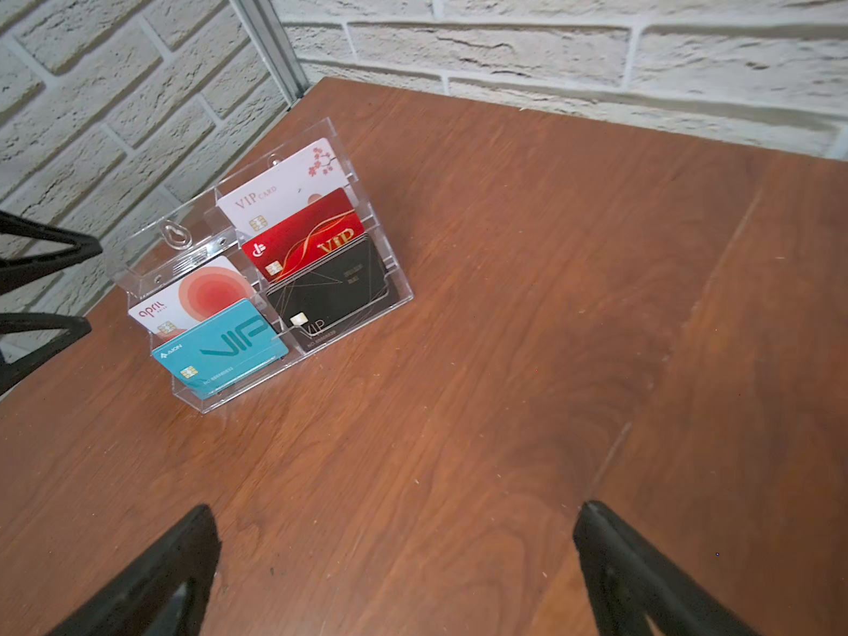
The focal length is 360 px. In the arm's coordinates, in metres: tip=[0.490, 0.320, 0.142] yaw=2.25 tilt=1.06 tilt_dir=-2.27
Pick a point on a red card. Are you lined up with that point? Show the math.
Red card: pixel (308, 247)
Going straight down, the gripper lands at: (470, 542)
Offset right in the picture: about -0.094 m
Offset up in the picture: about 0.183 m
Picture right, in the arm's axes = (cos(yaw), sin(yaw)) = (cos(2.25), sin(2.25)) = (-0.628, 0.778)
Picture up, in the arm's axes = (-sin(yaw), cos(yaw)) = (-0.778, -0.628)
Move = offset right * picture right + offset up * picture up = -0.094 * (-0.628, 0.778) + 0.183 * (-0.778, -0.628) = (-0.083, -0.188) m
Target = tip + move = (0.490, 0.320) + (-0.083, -0.188) = (0.407, 0.132) m
Length of the move = sqrt((-0.083)^2 + (-0.188)^2) = 0.206 m
Lined up (within 0.02 m)? 0.206 >= 0.02, so no
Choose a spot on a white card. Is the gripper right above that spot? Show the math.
White card: pixel (285, 190)
Going straight down, the gripper lands at: (470, 542)
Offset right in the picture: about -0.098 m
Offset up in the picture: about 0.209 m
Picture right, in the arm's axes = (cos(yaw), sin(yaw)) = (cos(2.25), sin(2.25)) = (-0.628, 0.778)
Picture up, in the arm's axes = (-sin(yaw), cos(yaw)) = (-0.778, -0.628)
Move = offset right * picture right + offset up * picture up = -0.098 * (-0.628, 0.778) + 0.209 * (-0.778, -0.628) = (-0.101, -0.207) m
Target = tip + move = (0.490, 0.320) + (-0.101, -0.207) = (0.389, 0.113) m
Length of the move = sqrt((-0.101)^2 + (-0.207)^2) = 0.230 m
Lined up (within 0.02 m)? 0.230 >= 0.02, so no
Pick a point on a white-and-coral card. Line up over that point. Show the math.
White-and-coral card: pixel (197, 291)
Going straight down, the gripper lands at: (470, 542)
Offset right in the picture: about -0.166 m
Offset up in the picture: about 0.147 m
Picture right, in the arm's axes = (cos(yaw), sin(yaw)) = (cos(2.25), sin(2.25)) = (-0.628, 0.778)
Picture up, in the arm's axes = (-sin(yaw), cos(yaw)) = (-0.778, -0.628)
Move = offset right * picture right + offset up * picture up = -0.166 * (-0.628, 0.778) + 0.147 * (-0.778, -0.628) = (-0.010, -0.221) m
Target = tip + move = (0.490, 0.320) + (-0.010, -0.221) = (0.480, 0.099) m
Length of the move = sqrt((-0.010)^2 + (-0.221)^2) = 0.221 m
Already lined up (within 0.02 m)? 0.221 >= 0.02, so no
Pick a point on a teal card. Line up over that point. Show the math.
Teal card: pixel (222, 346)
Going straight down, the gripper lands at: (470, 542)
Offset right in the picture: about -0.167 m
Offset up in the picture: about 0.122 m
Picture right, in the arm's axes = (cos(yaw), sin(yaw)) = (cos(2.25), sin(2.25)) = (-0.628, 0.778)
Picture up, in the arm's axes = (-sin(yaw), cos(yaw)) = (-0.778, -0.628)
Move = offset right * picture right + offset up * picture up = -0.167 * (-0.628, 0.778) + 0.122 * (-0.778, -0.628) = (0.010, -0.207) m
Target = tip + move = (0.490, 0.320) + (0.010, -0.207) = (0.500, 0.113) m
Length of the move = sqrt(0.010^2 + (-0.207)^2) = 0.207 m
Already lined up (within 0.02 m)? 0.207 >= 0.02, so no
